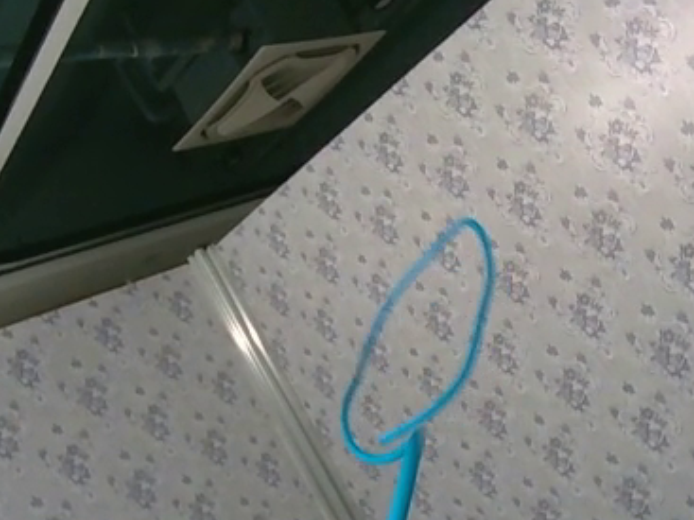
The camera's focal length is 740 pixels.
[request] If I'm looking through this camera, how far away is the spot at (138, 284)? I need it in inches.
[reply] 40.1in
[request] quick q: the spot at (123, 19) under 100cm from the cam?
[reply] no
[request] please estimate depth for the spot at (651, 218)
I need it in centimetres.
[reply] 66.6cm
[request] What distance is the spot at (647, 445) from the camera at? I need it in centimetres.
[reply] 72.7cm
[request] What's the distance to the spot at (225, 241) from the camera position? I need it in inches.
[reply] 42.3in
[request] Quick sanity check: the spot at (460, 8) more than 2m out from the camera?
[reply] yes
